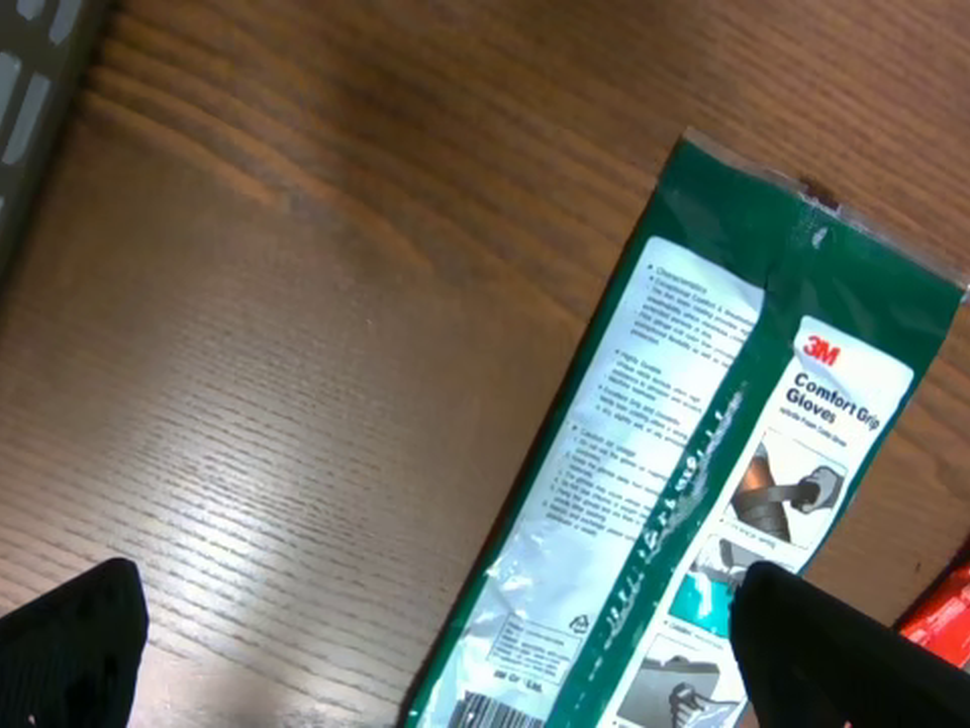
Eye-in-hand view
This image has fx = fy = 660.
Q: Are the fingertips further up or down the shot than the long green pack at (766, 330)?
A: down
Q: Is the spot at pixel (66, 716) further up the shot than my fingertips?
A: no
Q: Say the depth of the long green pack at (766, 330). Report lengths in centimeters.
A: about 25.3 cm
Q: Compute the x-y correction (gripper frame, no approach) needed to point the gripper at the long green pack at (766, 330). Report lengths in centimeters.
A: right: 12.9 cm, down: 2.7 cm
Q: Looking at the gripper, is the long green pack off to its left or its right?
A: right
